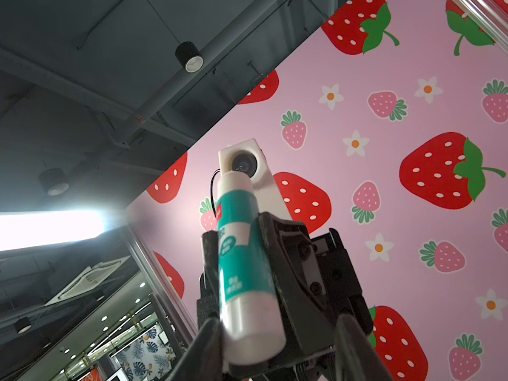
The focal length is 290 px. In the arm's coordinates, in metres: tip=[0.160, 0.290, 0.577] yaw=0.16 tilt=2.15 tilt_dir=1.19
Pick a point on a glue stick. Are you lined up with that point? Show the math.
Glue stick: at (249, 305)
Where the gripper would land, going straight down: (278, 335)
Gap right in the picture: about -0.002 m
Gap up in the picture: about -0.002 m
Picture right, in the arm's axes = (cos(yaw), sin(yaw)) = (cos(0.16), sin(0.16)) = (0.987, 0.159)
Picture up, in the arm's axes = (-sin(yaw), cos(yaw)) = (-0.159, 0.987)
Move = gap right * picture right + gap up * picture up = -0.002 * (0.987, 0.159) + (-0.002) * (-0.159, 0.987) = (-0.002, -0.002) m
Target = tip + move = (0.160, 0.290) + (-0.002, -0.002) = (0.158, 0.288) m
Distance to move = sqrt((-0.002)^2 + (-0.002)^2) = 0.003 m
Lined up (within 0.02 m)? 0.003 < 0.02, so yes
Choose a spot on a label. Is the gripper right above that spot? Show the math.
Label: at (246, 275)
Where the gripper would land, going straight down: (278, 335)
Gap right in the picture: about 0.002 m
Gap up in the picture: about 0.004 m
Picture right, in the arm's axes = (cos(yaw), sin(yaw)) = (cos(0.16), sin(0.16)) = (0.987, 0.159)
Picture up, in the arm's axes = (-sin(yaw), cos(yaw)) = (-0.159, 0.987)
Move = gap right * picture right + gap up * picture up = 0.002 * (0.987, 0.159) + 0.004 * (-0.159, 0.987) = (0.001, 0.004) m
Target = tip + move = (0.160, 0.290) + (0.001, 0.004) = (0.161, 0.294) m
Distance to move = sqrt(0.001^2 + 0.004^2) = 0.004 m
Lined up (within 0.02 m)? 0.004 < 0.02, so yes
